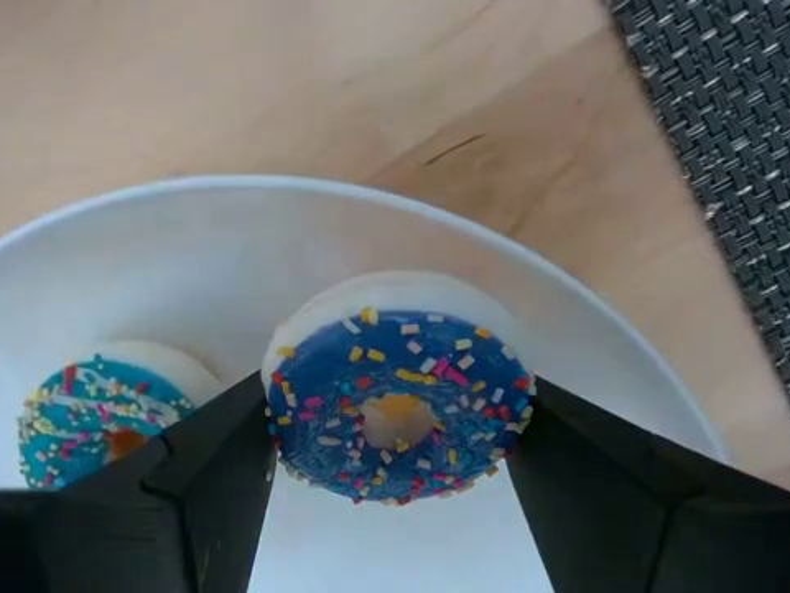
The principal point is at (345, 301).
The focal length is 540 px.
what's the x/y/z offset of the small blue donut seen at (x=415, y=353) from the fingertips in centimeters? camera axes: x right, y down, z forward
[0.1, -1.1, -2.8]
